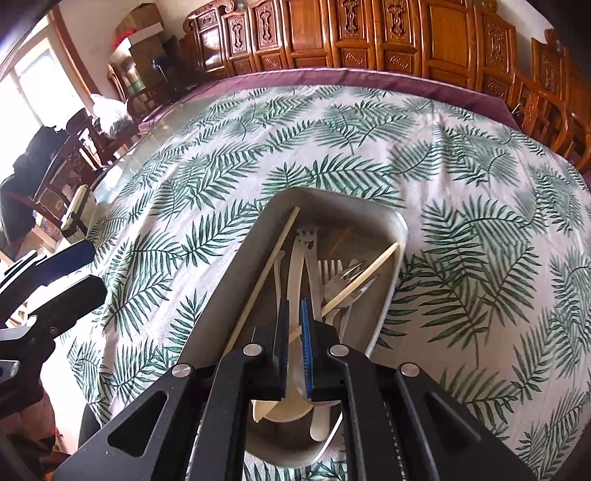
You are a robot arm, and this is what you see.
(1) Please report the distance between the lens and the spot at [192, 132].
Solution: I'd say 47 cm.
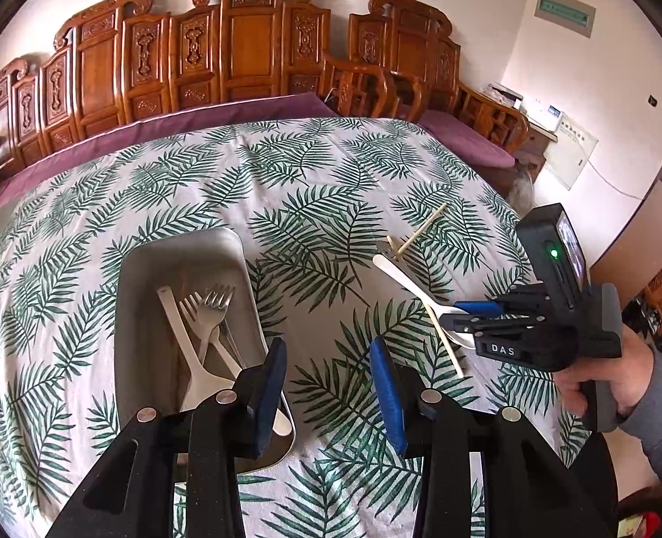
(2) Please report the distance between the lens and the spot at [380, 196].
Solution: I'd say 41 cm.
